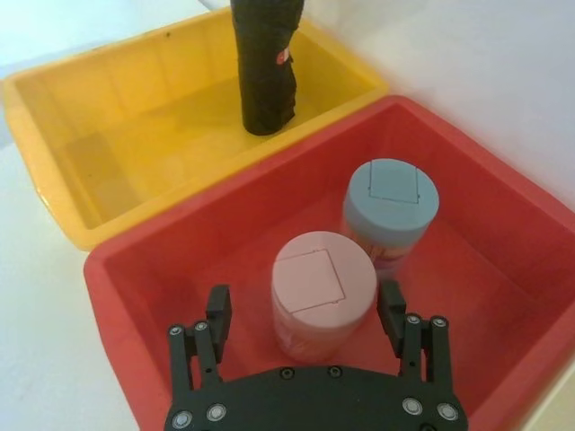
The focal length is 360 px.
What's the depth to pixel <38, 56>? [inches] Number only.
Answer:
15.6
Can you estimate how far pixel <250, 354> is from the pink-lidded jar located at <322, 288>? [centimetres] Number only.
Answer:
8.6
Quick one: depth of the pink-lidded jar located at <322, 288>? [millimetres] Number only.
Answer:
169
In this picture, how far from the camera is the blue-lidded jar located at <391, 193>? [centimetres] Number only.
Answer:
19.4
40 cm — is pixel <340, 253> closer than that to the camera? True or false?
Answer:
True.
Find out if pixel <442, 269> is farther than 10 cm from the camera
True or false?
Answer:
True.
